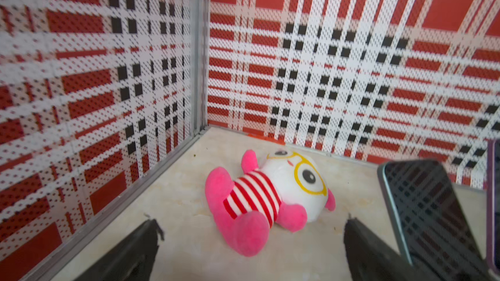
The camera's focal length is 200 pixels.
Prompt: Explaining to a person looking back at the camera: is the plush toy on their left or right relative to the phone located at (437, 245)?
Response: Right.

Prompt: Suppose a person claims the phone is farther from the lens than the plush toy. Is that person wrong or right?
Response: Wrong.

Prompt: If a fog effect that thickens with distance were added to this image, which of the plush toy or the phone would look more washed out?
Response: The plush toy.

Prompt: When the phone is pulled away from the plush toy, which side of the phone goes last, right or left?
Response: Left.

